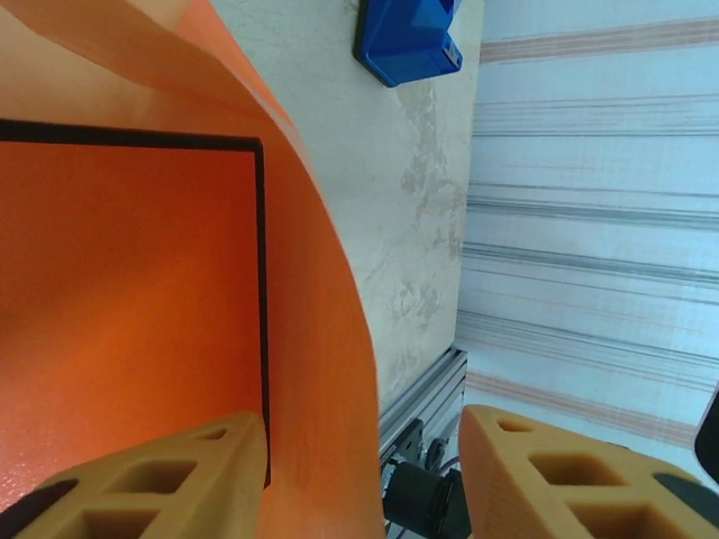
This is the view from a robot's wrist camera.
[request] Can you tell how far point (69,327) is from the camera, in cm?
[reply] 11.0 centimeters.
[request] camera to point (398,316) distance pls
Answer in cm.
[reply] 46.8 centimeters.
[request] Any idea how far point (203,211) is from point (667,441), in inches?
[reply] 28.7 inches.
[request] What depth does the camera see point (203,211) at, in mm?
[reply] 141 millimeters.
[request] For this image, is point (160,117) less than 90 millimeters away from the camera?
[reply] No.
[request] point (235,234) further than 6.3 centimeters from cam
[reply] Yes.
